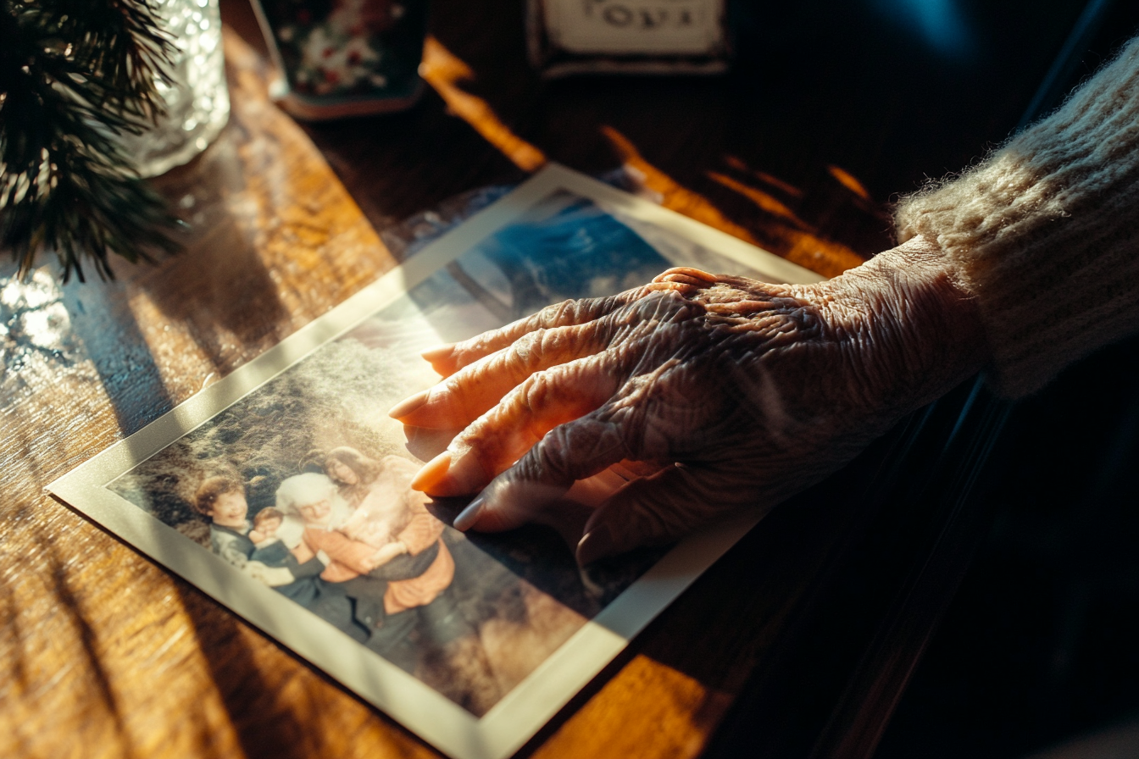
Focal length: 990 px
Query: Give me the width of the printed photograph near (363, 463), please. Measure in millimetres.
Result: approximately 160mm
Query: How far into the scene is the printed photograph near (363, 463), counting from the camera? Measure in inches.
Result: approximately 12.6in
